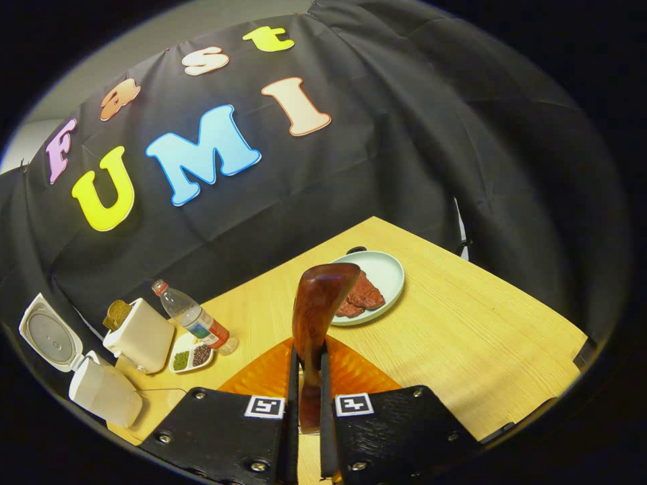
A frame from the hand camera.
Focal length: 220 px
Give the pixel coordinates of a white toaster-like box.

(143, 335)

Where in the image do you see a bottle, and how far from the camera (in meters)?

(190, 318), 0.341 metres

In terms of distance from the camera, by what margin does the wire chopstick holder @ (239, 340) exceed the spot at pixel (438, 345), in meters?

not visible

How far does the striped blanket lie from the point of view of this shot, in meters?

no striped blanket visible

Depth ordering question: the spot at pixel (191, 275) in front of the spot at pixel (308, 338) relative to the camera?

nope

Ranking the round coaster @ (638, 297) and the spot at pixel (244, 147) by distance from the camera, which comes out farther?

not in the image

